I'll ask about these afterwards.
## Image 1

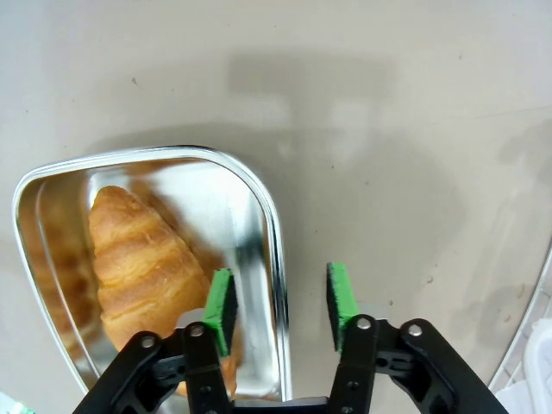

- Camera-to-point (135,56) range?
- From the viewpoint of this photo, point (135,56) is 5.3 inches away.
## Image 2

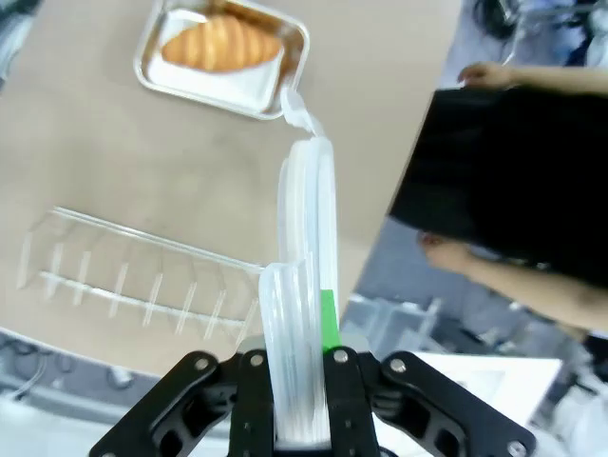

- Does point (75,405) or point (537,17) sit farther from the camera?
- Of point (75,405) and point (537,17), the more distant from the viewpoint is point (537,17).
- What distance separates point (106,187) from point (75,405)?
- The direct distance between point (106,187) and point (75,405) works out to 57.1 inches.
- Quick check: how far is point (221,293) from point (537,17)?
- The 3D distance between point (221,293) and point (537,17) comes to 96.3 inches.
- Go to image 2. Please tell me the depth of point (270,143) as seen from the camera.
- Point (270,143) appears at a camera distance of 17.3 inches.
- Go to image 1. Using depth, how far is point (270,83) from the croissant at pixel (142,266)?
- The straight-line distance between point (270,83) and the croissant at pixel (142,266) is 4.1 inches.
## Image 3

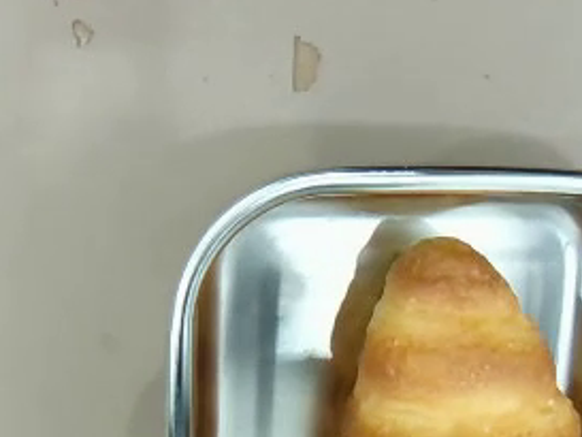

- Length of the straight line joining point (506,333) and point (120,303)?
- Taking depth into account, point (506,333) and point (120,303) are 3.6 inches apart.
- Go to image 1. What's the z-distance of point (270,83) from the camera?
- The distance from the camera to point (270,83) comes out to 5.4 inches.
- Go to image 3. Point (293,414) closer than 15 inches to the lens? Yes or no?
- yes
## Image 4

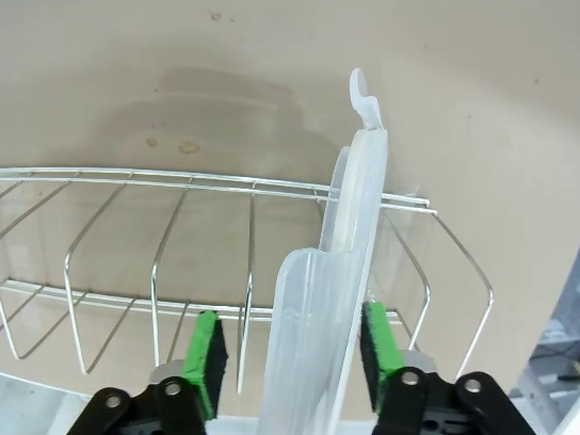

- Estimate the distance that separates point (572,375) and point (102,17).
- The vector from point (572,375) to point (102,17) has a length of 88.6 inches.
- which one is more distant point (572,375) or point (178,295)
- Between point (572,375) and point (178,295), the one lying at greater depth is point (572,375).
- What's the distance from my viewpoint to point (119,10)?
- The image puts point (119,10) at a depth of 7.4 inches.
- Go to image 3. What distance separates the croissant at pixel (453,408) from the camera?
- The distance from the camera to the croissant at pixel (453,408) comes out to 6.5 inches.
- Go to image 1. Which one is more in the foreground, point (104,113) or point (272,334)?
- Of point (104,113) and point (272,334), nearest the camera position is point (104,113).
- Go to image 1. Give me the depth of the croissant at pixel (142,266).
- Seen from the camera, the croissant at pixel (142,266) lies at a depth of 5.5 inches.
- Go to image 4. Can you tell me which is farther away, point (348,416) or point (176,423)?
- Seen from the camera, of point (348,416) and point (176,423) the further one is point (348,416).
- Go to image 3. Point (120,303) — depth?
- Point (120,303) sits 7.3 inches from the camera.
